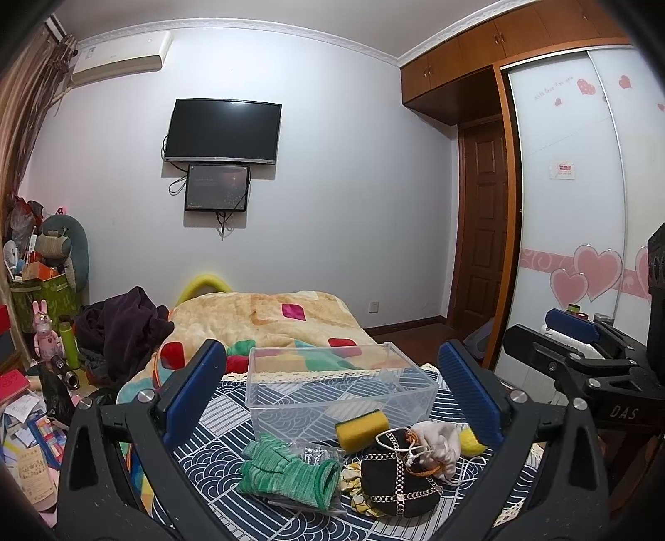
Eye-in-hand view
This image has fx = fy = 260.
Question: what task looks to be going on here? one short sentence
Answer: It looks like small items are being sorted into or out of a clear plastic bin.

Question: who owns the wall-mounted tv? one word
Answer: Unknown

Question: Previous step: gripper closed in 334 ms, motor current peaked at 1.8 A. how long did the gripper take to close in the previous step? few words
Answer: 334 ms

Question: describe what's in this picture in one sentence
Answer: A bedroom seen between two black gripper arms with blue pads, with a clear plastic bin and small items like green gloves and a sponge on a navy patterned cloth, and a wall-mounted TV behind.

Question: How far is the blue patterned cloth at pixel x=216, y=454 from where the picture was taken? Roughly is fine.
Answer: 23 centimeters

